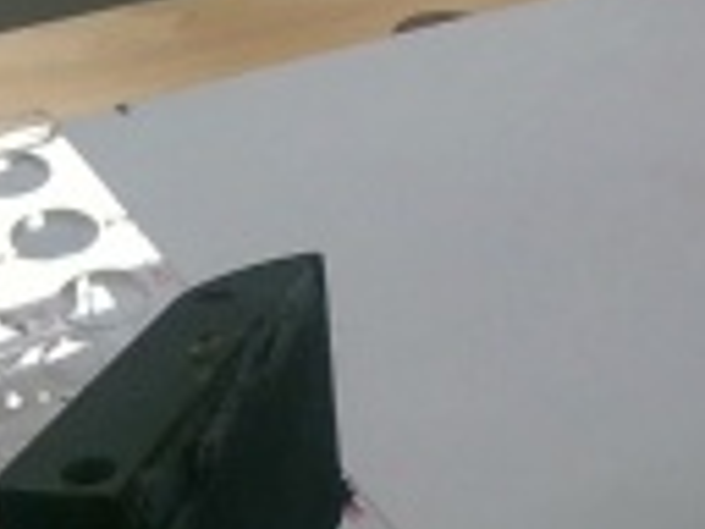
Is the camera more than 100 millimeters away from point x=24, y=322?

Yes.

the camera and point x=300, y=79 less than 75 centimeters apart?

Yes.

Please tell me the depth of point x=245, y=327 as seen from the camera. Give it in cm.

8.8

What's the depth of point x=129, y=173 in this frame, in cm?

40.7

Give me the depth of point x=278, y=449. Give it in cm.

8.6

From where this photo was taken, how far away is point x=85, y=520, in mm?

70

